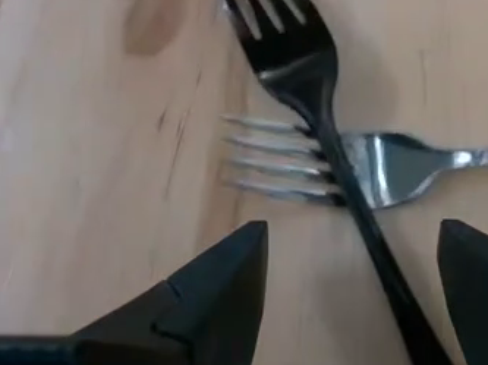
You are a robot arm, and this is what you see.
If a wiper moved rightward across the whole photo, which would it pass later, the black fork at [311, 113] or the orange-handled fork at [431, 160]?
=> The orange-handled fork.
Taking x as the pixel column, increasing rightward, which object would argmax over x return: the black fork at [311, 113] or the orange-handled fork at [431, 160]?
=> The orange-handled fork.
